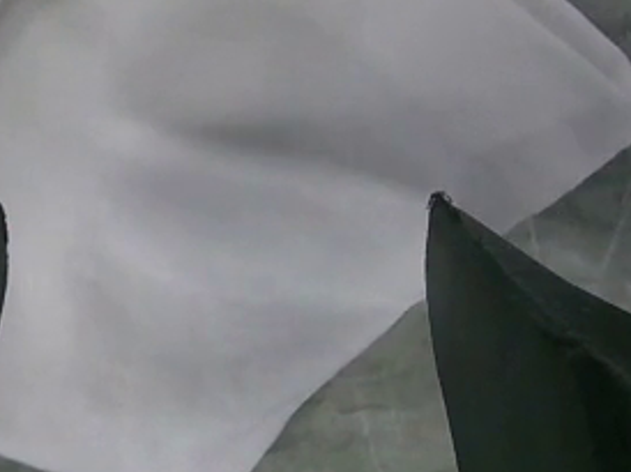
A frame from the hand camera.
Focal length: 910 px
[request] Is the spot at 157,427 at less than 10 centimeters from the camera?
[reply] No.
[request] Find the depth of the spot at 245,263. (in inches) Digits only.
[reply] 7.2
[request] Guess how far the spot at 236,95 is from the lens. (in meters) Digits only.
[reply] 0.165
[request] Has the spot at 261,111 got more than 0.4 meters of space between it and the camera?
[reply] No.
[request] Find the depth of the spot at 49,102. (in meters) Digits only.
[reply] 0.177
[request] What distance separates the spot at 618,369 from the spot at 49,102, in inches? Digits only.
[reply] 5.0
